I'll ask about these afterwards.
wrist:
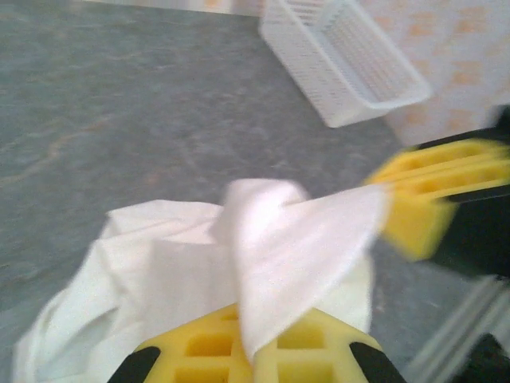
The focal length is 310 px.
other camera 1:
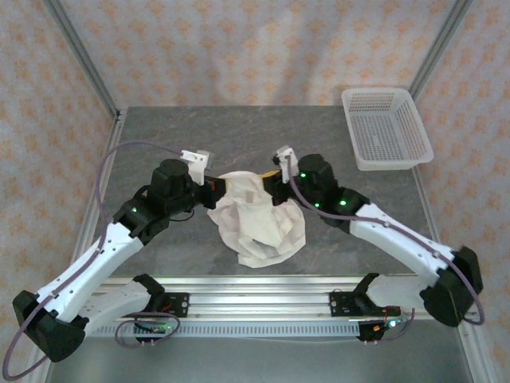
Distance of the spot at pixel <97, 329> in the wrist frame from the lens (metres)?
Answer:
0.288 m
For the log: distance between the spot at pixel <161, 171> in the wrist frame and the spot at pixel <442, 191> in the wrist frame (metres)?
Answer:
0.333 m
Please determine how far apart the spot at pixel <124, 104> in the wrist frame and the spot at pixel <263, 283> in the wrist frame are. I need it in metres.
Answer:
0.420 m
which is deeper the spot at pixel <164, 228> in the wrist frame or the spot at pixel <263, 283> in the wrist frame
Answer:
The spot at pixel <164, 228> in the wrist frame
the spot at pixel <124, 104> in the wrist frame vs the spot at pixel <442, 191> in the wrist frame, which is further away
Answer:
The spot at pixel <124, 104> in the wrist frame
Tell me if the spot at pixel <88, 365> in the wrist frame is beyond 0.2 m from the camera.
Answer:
Yes
